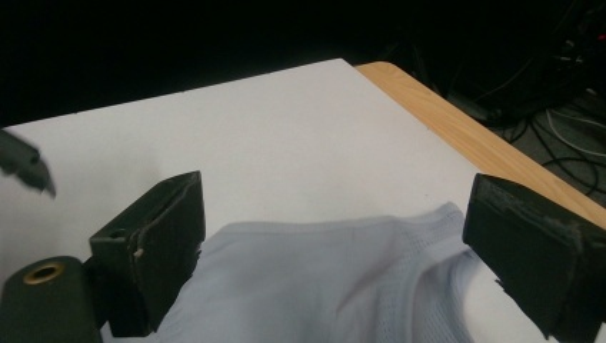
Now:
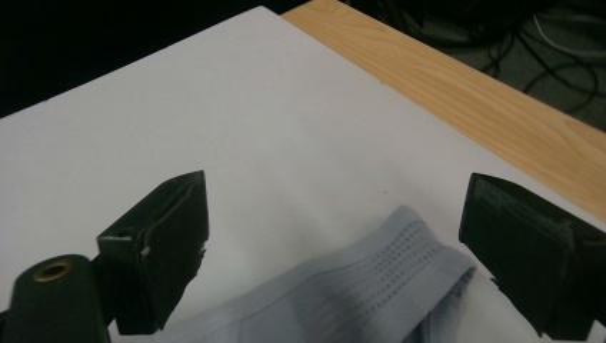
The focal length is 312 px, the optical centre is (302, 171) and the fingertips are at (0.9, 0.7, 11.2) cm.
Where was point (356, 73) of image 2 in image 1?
[410, 119]
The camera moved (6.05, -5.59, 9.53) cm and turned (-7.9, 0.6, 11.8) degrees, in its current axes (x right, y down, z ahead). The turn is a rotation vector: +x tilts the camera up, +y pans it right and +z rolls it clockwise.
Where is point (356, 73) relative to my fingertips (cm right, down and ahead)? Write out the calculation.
Match in image 1: (410, 119)
Lens distortion: small
With the camera's turn undone = (410, 119) rotated by (7.9, -0.6, -11.8) degrees = (393, 52)
Shift in x = 393 - 356 = 37 px
Pixels from centre = 393 - 302 = 91 px
Depth = (focal length × move right - pixels from centre × move ahead) / shift = (312 × 6.05 - 91 × 9.53) / 37 = (1887.6 - 867.23) / 37 = 1020.37 / 37 = 27.6 cm
Right of the camera = (x - centre x) × depth / focal length = (356 - 302) × 27.6 / 312 = 4.8 cm
Down from the camera = (y - centre y) × depth / focal length = (73 - 171) × 27.6 / 312 = -8.7 cm
From the fingertips = (right, down, depth) - fingertips = (4.8, -8.7, 27.6) - (0.9, 0.7, 11.2) = (3.9, -9.4, 16.4) cm
Is that point where the fingertips would close? no
